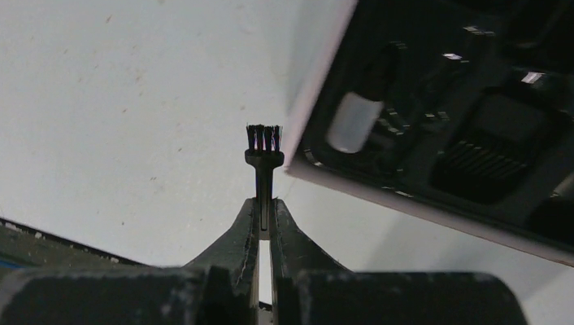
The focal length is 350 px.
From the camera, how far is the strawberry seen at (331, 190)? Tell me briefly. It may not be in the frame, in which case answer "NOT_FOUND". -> NOT_FOUND
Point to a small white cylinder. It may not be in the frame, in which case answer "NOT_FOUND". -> (352, 122)
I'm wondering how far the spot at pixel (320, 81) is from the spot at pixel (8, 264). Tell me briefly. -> Roughly 38.1 centimeters in a straight line.
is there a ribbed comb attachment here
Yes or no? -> yes
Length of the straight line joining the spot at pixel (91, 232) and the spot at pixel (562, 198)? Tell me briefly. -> Straight line: 36.3 centimeters.
